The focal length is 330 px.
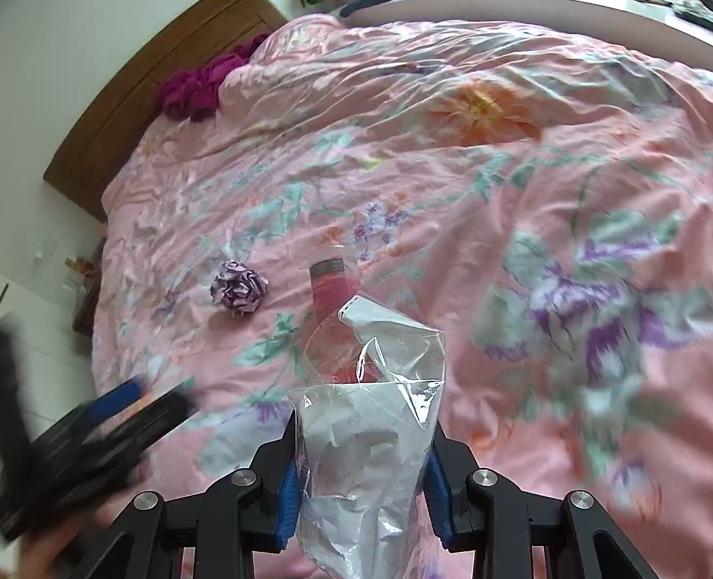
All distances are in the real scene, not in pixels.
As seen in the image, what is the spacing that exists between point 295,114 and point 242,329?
0.519 meters

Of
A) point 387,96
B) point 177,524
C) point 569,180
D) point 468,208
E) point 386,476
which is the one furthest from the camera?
point 387,96

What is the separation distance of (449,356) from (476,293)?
5.7 cm

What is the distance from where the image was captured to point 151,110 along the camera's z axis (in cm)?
125.6

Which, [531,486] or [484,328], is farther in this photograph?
[484,328]

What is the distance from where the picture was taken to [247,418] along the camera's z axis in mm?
275

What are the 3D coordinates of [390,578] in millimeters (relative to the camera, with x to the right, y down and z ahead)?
(10, 87, 73)

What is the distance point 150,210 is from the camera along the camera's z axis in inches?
39.15

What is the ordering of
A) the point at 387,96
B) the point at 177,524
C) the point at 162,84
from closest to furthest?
the point at 177,524 → the point at 387,96 → the point at 162,84

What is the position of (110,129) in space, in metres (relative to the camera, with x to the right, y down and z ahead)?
(-1.209, -0.847, 1.176)

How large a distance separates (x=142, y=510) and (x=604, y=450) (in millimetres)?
217

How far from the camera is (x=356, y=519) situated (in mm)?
76

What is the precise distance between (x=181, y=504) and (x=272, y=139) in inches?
29.97

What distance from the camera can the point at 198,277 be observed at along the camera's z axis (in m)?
0.474

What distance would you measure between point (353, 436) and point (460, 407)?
182 mm

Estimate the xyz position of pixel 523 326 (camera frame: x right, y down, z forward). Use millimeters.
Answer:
(125, 25, 225)

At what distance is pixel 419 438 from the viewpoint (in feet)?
0.272

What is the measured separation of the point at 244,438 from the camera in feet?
0.867

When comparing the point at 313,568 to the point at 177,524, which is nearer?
the point at 177,524

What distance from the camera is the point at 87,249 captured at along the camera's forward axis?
1470mm

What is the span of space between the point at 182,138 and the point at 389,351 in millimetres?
1382

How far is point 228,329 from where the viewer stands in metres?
0.379
